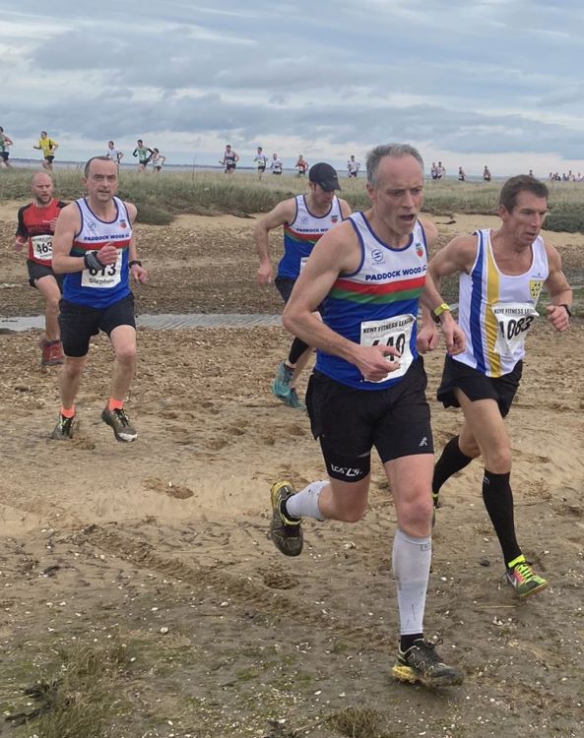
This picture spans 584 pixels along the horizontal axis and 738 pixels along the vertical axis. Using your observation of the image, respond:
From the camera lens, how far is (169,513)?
19.9ft

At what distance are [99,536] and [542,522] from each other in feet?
9.44

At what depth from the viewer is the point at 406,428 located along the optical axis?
405 cm

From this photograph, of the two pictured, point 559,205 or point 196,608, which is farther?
point 559,205

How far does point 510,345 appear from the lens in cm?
499

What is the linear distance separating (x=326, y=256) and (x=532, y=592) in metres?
2.10

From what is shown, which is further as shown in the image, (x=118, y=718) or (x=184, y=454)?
(x=184, y=454)

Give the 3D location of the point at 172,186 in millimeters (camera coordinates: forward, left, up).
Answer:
(29000, 3803, 5830)

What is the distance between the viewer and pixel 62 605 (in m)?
4.73

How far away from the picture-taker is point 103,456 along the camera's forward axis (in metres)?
6.99

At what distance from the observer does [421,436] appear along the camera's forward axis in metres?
4.05

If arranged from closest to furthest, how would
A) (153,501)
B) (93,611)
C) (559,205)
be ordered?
(93,611) < (153,501) < (559,205)

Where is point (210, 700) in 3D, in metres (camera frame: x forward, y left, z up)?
(3.83, 0.34, -1.40)

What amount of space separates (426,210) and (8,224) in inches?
631

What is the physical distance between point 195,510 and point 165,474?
0.56 metres

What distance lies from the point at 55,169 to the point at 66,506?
28.3 m

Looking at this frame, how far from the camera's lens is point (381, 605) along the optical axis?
4.76 metres

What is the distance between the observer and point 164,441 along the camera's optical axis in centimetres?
733

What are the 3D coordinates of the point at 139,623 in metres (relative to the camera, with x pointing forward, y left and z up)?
(4.54, 0.76, -1.27)

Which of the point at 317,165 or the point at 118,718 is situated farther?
the point at 317,165

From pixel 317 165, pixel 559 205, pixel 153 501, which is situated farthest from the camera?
pixel 559 205

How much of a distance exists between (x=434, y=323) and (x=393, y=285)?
24.9 inches

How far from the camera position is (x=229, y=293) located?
15953mm
